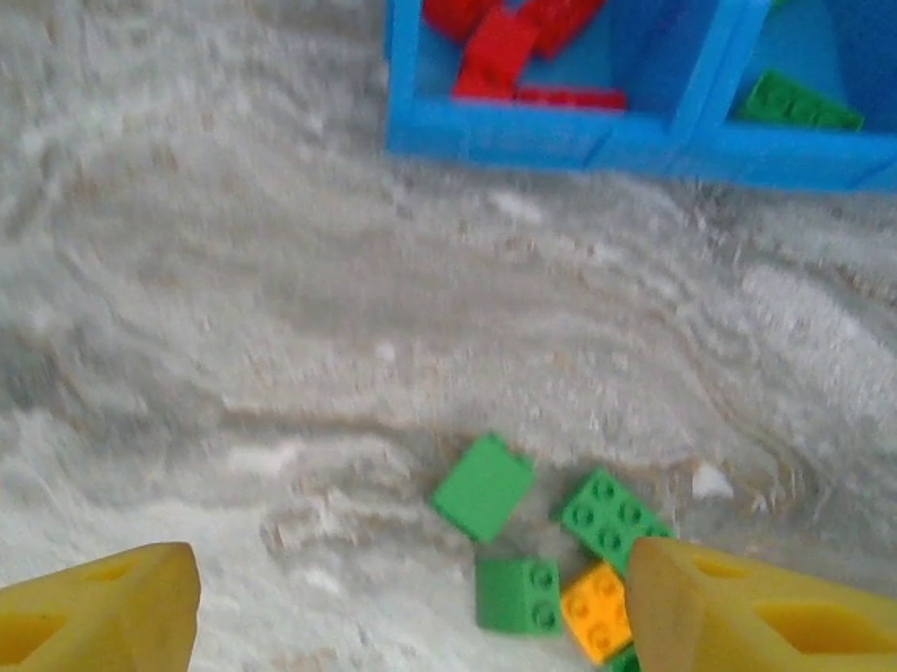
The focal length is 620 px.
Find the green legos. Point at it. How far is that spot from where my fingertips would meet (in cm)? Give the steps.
Where the fingertips would meet: at (409, 574), depth ≈ 9.3 cm
Green legos: at (485, 487), depth ≈ 27.5 cm
Forward = object depth - fingertip depth = 27.5 - 9.3 = 18.2 cm
Right of the fingertips ≈ 3.6 cm
Down from the fingertips ≈ 2.9 cm
Straight-line distance = √(forward² + right² + down²) = √(18.2² + 3.6² + 2.9²) = 18.8 cm
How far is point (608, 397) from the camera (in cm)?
32.4
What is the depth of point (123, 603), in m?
0.072
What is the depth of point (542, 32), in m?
0.362
